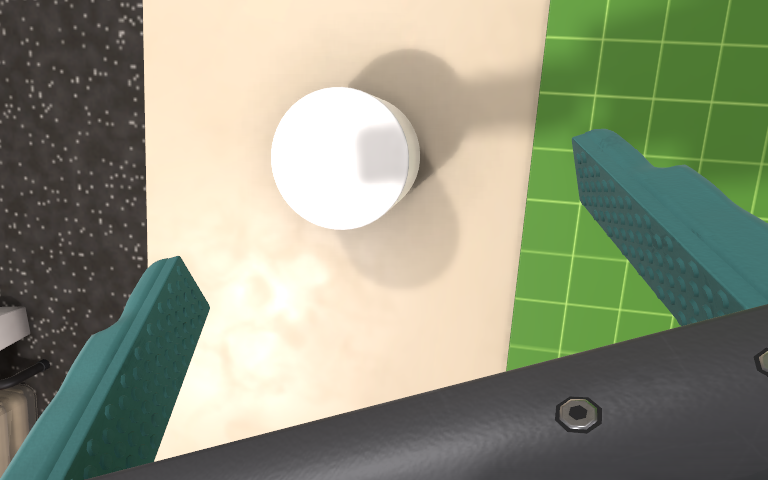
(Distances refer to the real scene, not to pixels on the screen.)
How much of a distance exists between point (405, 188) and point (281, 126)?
0.059 metres

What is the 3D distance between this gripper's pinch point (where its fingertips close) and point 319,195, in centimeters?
8.6

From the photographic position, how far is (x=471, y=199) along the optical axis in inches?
10.76

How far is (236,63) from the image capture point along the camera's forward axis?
10.99 inches

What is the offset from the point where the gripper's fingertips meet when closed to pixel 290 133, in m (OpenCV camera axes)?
(-0.038, -0.042, 0.078)

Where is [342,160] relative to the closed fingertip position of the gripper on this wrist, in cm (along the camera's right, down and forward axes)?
(-1.6, -3.0, 7.6)

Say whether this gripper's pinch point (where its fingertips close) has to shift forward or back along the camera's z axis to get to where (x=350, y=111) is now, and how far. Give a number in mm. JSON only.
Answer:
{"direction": "forward", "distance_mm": 72}

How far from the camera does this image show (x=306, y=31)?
271 millimetres

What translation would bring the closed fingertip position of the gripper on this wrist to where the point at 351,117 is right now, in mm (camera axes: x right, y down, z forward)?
(-12, -47, 73)

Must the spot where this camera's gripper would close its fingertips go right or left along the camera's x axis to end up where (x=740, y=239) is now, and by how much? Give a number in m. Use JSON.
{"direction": "right", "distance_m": 0.060}

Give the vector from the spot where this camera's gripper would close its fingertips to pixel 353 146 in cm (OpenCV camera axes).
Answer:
(-1.1, -3.6, 7.5)

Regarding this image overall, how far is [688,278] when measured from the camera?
0.095 meters

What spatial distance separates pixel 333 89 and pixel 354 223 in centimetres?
5.6

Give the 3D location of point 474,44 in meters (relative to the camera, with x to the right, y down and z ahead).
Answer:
(0.043, -0.093, 0.260)

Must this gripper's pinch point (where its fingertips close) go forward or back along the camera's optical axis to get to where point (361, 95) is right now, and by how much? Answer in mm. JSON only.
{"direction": "forward", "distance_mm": 70}

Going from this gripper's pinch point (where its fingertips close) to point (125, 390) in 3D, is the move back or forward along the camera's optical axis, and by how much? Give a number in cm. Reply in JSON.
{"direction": "back", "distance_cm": 3.9}

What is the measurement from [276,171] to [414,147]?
63 mm

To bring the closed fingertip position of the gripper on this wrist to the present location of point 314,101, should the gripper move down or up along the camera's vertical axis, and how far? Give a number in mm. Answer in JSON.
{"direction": "up", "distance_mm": 54}

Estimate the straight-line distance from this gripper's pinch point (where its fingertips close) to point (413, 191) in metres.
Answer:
0.127

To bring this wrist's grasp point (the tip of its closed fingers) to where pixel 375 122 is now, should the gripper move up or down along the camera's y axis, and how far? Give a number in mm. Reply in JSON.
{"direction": "up", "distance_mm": 45}
